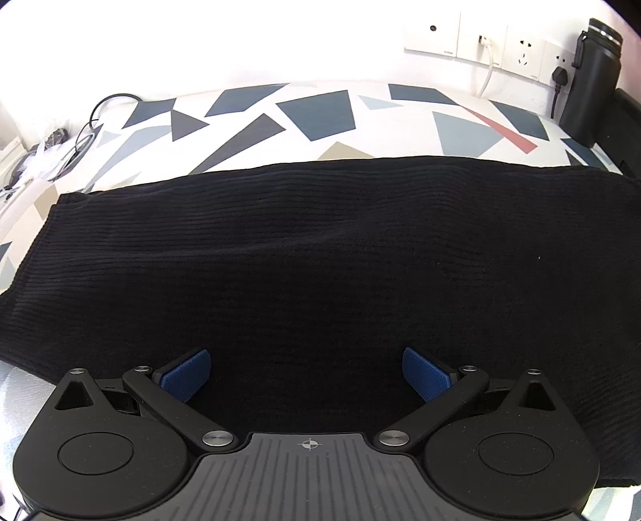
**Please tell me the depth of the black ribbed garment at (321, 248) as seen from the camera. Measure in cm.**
Somewhere near 19.0 centimetres.

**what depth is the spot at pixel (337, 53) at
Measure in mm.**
374 millimetres from the camera.

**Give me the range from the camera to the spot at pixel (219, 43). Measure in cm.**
Approximately 36.3 centimetres.

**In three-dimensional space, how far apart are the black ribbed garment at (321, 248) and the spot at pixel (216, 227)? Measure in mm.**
Roughly 83 millimetres in a straight line.

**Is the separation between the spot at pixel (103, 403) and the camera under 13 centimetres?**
yep

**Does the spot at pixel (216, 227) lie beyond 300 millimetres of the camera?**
nope

